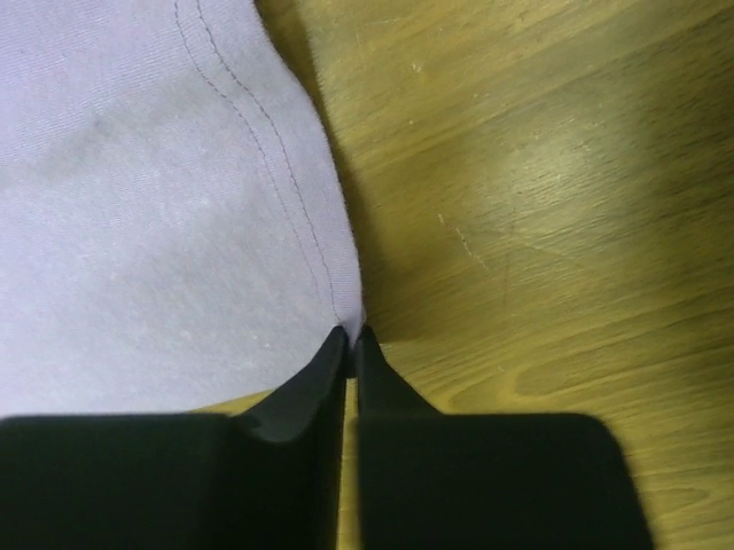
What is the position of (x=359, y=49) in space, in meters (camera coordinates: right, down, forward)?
(-0.003, -0.056, 0.110)

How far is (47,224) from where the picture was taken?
0.145m

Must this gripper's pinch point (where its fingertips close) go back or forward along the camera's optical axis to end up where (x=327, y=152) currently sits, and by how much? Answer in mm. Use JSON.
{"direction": "back", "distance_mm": 27}

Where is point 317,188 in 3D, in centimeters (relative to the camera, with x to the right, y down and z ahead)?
(-1.5, -2.5, 12.7)

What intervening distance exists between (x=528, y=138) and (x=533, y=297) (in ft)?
0.158

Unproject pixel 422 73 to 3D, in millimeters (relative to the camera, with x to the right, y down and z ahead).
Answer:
(13, -50, 110)

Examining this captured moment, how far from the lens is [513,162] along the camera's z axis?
4.65 inches

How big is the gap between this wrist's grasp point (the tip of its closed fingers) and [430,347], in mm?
27

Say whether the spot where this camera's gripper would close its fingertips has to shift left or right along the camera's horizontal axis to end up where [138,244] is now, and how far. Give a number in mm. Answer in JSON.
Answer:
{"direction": "left", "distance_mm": 69}

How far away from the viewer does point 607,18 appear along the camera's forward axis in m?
0.100

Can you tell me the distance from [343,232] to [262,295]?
1.47 inches

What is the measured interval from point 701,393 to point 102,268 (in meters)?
0.204

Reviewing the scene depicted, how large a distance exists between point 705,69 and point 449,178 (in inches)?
2.48

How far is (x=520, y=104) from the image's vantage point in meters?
0.111

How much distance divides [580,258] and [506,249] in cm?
2.1

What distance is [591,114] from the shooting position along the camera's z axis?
11.0 centimetres

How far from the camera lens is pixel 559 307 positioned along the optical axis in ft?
0.451

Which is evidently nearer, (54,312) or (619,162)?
(619,162)

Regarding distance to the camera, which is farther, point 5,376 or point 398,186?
point 5,376

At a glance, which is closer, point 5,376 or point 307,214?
point 307,214

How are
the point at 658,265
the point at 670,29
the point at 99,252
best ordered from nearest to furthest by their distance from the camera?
the point at 670,29 → the point at 658,265 → the point at 99,252

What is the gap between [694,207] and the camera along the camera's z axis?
11.8 centimetres

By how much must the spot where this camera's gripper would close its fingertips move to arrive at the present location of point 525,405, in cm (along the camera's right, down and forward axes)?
(6.1, 2.5, 0.9)

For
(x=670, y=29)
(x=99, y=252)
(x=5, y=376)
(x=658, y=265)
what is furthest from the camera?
(x=5, y=376)

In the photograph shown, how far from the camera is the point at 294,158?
124 millimetres

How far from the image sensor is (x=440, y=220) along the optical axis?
129 millimetres
